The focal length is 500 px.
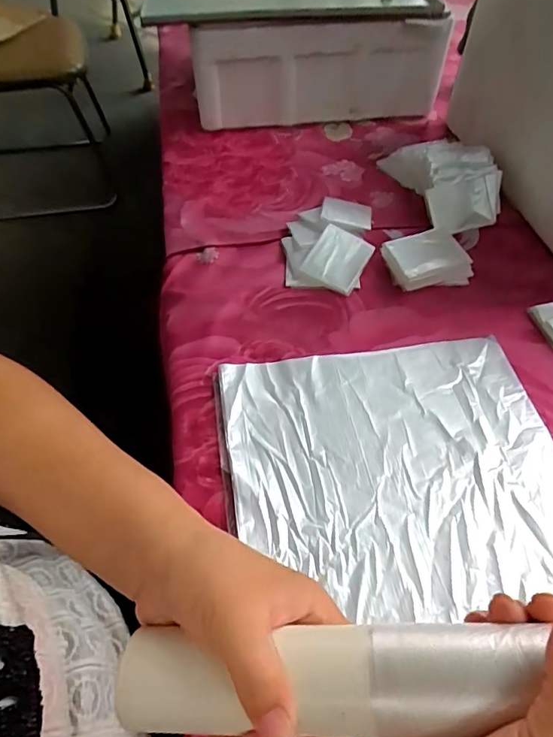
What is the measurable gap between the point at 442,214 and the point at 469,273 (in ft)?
0.307

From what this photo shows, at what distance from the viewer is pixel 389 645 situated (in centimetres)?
19.9

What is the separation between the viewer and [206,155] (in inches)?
27.41

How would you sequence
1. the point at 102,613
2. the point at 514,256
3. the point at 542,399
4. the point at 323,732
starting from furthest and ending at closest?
the point at 514,256, the point at 542,399, the point at 102,613, the point at 323,732

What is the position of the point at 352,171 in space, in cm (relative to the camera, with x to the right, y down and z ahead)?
(11.0, -28.5, 71.1)

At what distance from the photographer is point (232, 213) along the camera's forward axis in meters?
0.661

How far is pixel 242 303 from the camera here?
1.833 ft

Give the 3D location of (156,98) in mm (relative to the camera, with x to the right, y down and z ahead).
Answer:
(-377, -849, 1543)

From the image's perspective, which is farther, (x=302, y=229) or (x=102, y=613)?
(x=302, y=229)

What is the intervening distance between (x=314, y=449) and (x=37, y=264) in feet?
4.871

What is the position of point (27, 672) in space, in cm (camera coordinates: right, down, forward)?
(-11.4, 14.0, 23.2)

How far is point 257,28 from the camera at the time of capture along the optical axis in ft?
1.888

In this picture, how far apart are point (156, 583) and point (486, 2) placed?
778mm

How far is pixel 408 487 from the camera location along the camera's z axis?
42.2 centimetres

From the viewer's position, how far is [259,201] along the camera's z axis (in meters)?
0.664

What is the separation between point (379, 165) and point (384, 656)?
0.658 meters

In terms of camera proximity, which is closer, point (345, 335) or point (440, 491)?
point (440, 491)

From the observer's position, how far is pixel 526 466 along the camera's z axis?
0.435 m

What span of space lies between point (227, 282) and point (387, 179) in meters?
0.291

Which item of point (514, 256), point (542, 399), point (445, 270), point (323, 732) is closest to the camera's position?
point (323, 732)

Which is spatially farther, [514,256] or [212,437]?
[514,256]

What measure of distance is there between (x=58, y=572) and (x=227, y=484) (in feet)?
0.508

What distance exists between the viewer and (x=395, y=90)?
75.7cm
